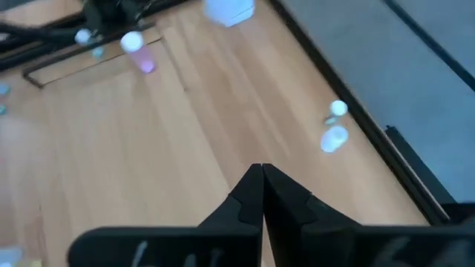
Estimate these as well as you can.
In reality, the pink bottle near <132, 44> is 2.6 centimetres wide.
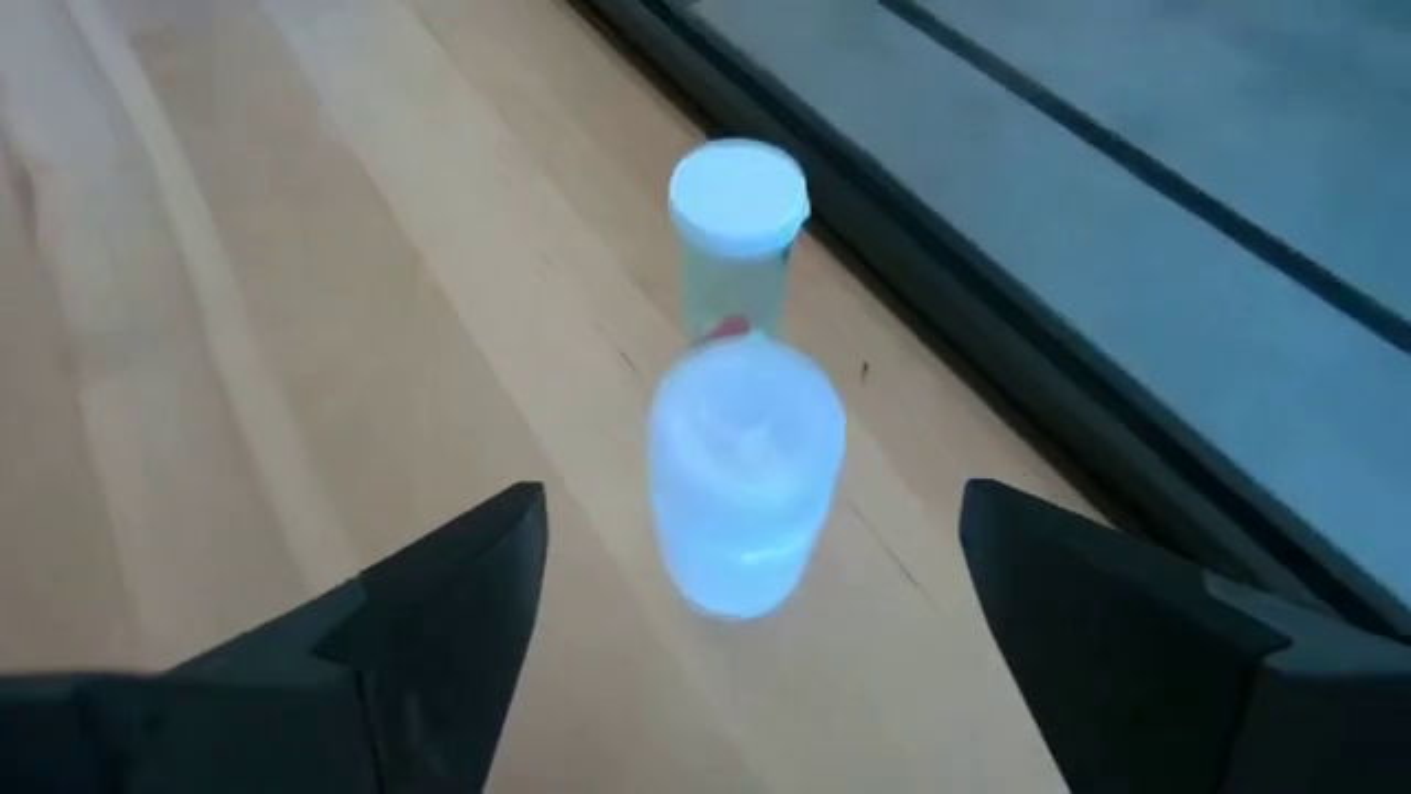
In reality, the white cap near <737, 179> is 2.6 centimetres wide.
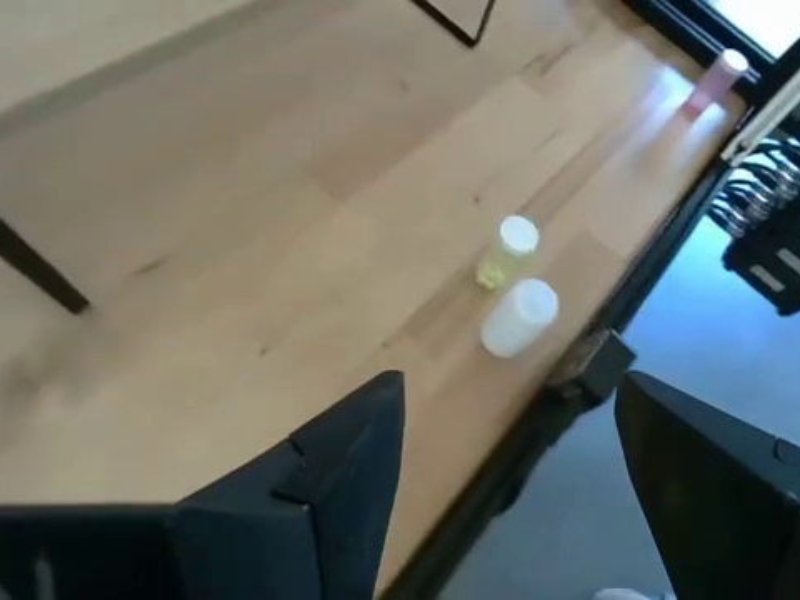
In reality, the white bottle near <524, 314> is 3.3 centimetres wide.
